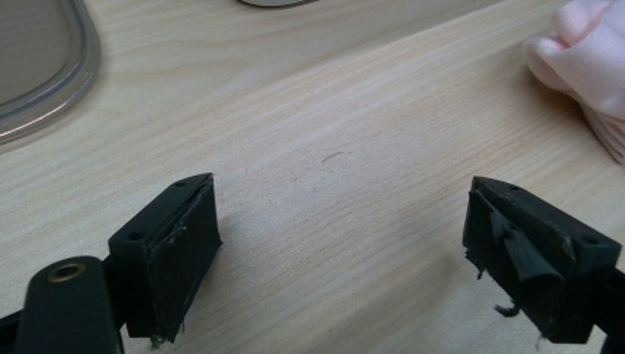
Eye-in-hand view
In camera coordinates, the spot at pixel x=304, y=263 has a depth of 0.102 metres.
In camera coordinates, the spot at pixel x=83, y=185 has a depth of 0.109 metres.
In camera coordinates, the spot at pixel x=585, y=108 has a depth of 0.138 metres.
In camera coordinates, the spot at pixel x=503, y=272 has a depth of 0.076 metres.
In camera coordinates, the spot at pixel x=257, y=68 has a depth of 0.141 metres.
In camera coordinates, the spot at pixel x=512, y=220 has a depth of 0.074 metres.
